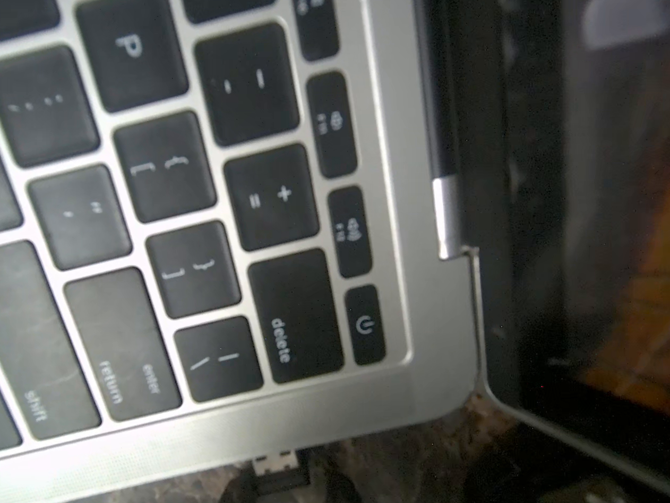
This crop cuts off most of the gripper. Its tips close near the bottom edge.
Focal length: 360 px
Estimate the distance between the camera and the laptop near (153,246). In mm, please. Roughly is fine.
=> 72 mm
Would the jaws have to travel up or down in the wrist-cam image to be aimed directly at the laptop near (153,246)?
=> up
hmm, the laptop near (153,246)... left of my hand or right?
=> left
